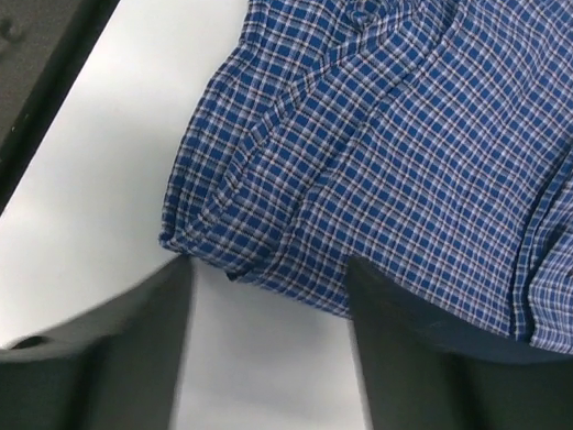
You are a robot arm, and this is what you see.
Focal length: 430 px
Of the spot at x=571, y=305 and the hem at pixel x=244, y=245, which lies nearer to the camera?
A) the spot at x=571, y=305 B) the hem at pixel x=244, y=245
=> B
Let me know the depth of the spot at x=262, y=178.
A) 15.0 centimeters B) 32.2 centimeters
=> A
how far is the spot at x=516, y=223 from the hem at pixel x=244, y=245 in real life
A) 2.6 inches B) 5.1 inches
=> B
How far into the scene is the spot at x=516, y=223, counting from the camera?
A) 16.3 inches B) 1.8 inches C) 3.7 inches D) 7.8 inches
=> D
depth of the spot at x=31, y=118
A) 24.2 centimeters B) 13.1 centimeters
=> B
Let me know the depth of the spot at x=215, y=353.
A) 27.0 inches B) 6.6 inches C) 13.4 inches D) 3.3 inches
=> B
